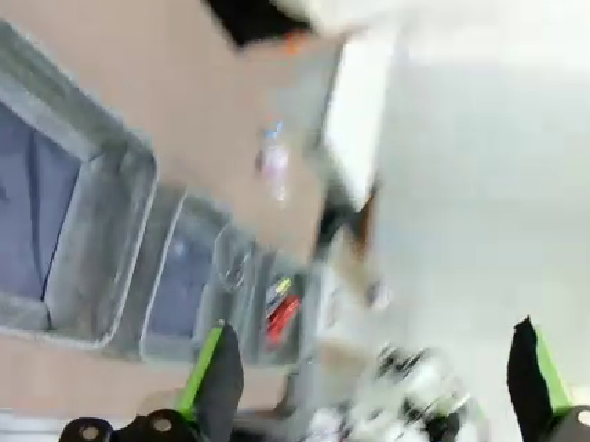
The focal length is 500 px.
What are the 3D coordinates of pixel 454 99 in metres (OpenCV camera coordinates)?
(0.863, -0.664, 2.585)

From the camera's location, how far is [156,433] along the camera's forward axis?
0.329ft

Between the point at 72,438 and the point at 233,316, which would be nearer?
the point at 72,438

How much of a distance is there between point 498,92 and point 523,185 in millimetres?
1048

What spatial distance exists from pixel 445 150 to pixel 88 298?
9.514 feet

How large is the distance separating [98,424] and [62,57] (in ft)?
1.600

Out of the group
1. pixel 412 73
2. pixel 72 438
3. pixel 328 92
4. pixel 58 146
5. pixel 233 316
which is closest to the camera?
pixel 72 438

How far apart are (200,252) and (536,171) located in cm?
281.6

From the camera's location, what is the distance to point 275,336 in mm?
1045

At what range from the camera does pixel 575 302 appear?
3.219 m

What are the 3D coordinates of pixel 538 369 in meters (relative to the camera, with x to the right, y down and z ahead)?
(0.058, 0.037, 0.108)

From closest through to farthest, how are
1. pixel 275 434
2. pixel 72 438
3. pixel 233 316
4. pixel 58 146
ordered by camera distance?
pixel 72 438 < pixel 58 146 < pixel 233 316 < pixel 275 434

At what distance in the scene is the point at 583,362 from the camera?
10.069 feet

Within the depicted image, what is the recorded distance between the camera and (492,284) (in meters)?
3.463

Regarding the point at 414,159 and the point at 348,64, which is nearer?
the point at 348,64

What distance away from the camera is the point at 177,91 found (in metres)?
0.689

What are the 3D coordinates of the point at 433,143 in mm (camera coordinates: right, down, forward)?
(877, -492, 3076)

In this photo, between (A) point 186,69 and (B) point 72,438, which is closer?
(B) point 72,438

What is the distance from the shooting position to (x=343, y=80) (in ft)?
4.708

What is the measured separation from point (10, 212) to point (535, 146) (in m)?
2.908

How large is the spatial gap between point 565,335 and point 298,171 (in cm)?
293.7

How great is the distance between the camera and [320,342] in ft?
6.792

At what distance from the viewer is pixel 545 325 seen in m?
3.245
